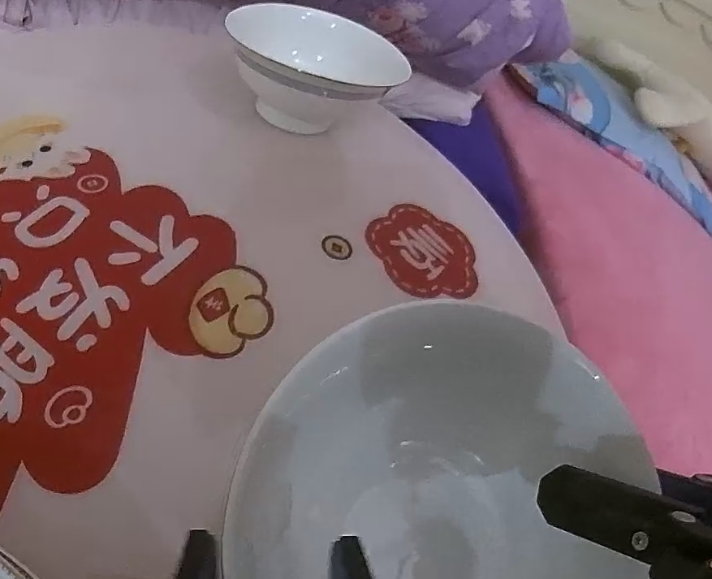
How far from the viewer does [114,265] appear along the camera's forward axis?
263 millimetres

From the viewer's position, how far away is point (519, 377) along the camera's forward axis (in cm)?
19.3

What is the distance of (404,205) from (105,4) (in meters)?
0.594

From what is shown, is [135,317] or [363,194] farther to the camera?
[363,194]

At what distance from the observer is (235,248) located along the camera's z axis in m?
0.296

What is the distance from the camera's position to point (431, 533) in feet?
0.643

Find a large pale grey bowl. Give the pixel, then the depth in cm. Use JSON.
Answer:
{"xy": [439, 504], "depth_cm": 20.0}

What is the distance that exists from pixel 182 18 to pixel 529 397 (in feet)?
2.392

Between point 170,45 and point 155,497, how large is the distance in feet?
1.314

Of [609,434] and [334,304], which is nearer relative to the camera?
[609,434]

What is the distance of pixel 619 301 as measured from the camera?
730 millimetres

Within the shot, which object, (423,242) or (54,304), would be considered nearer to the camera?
(54,304)

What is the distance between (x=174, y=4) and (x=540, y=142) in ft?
2.147

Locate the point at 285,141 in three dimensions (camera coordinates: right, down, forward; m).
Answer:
(-0.048, -0.111, 0.375)

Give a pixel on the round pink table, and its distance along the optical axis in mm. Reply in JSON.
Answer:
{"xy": [139, 123], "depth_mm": 343}

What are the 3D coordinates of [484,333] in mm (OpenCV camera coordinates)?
(47, 14, 186)

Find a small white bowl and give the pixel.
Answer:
[309, 66]

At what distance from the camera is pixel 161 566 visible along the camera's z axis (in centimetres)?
18.3

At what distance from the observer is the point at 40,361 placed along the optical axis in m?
0.217

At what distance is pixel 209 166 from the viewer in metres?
0.333
